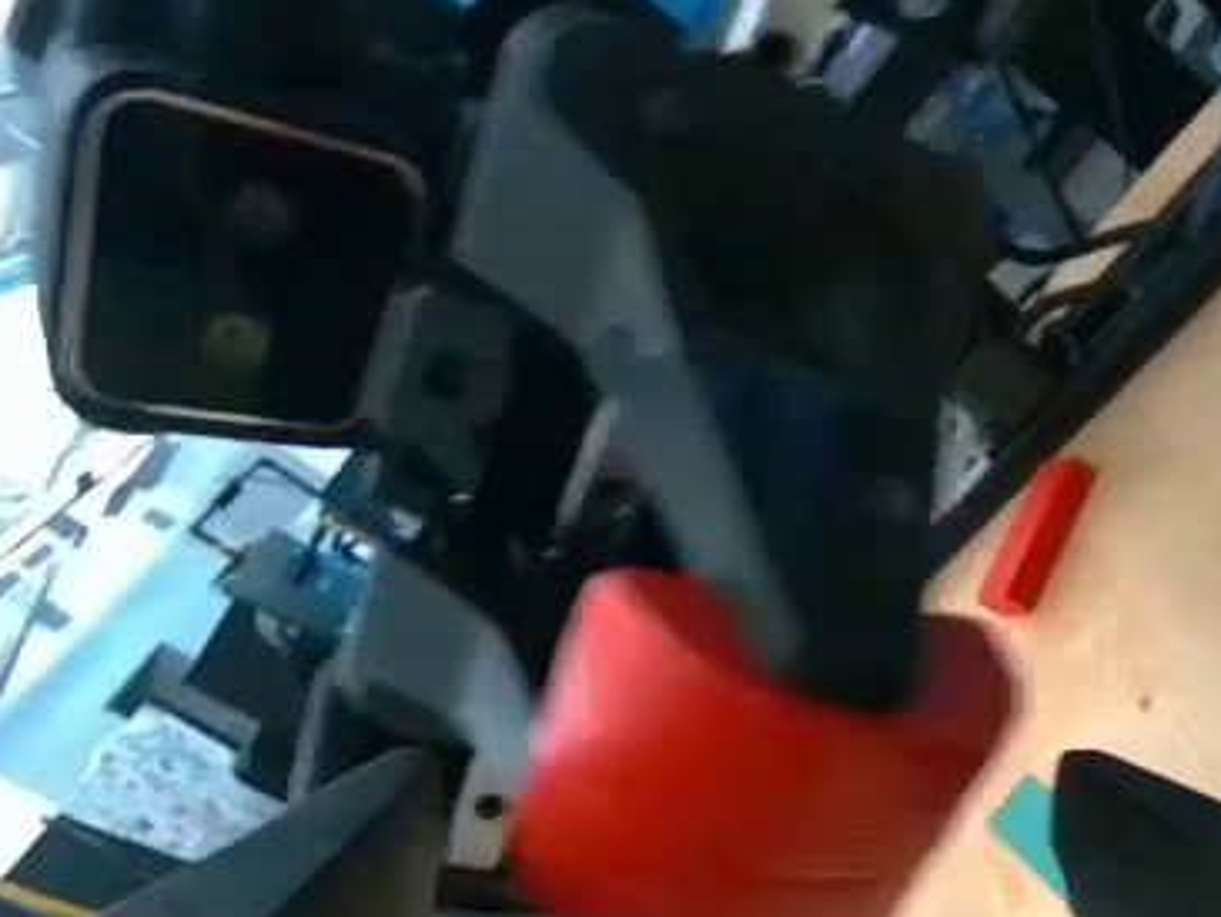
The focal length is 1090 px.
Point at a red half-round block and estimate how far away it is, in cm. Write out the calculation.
Pixel: (734, 808)
Endpoints: (538, 730), (932, 848)
Span in the image = sqrt((932 - 538)^2 + (848 - 730)^2) = 411 px
True span ≈ 3.3 cm
Distance = focal length * true span / span in the image = 1090 * 3.3 / 411 = 8.8 cm
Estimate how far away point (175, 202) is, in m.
0.140
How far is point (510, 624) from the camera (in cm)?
14.5
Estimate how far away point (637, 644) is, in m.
0.082
